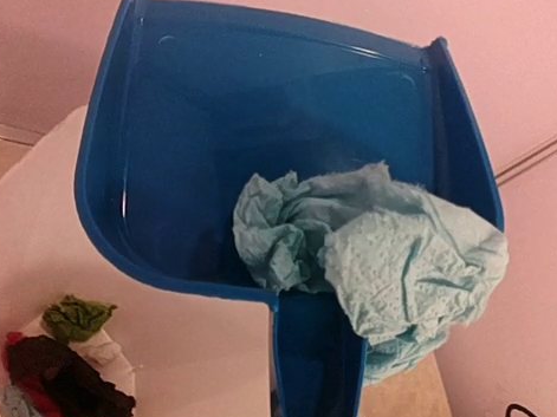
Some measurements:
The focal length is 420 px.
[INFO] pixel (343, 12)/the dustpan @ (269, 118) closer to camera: the dustpan @ (269, 118)
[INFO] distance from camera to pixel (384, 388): 68.3 cm
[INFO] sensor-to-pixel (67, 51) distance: 40.3 cm
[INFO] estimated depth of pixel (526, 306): 77.9 cm
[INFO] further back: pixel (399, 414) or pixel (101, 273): pixel (399, 414)
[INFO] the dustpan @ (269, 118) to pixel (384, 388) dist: 68.2 cm
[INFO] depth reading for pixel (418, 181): 13.2 cm
